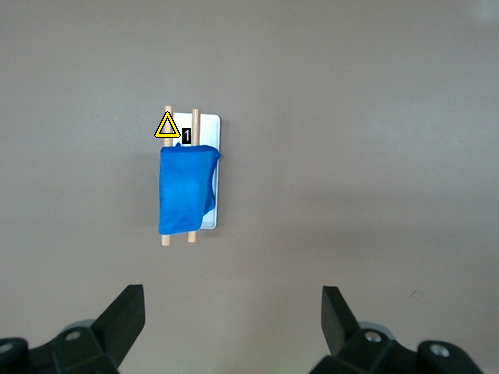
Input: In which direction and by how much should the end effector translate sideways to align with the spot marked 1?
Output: left 5.2 inches
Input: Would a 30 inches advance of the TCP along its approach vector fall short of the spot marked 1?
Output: nope
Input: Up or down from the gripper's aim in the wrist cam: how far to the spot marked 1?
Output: up 5.6 inches
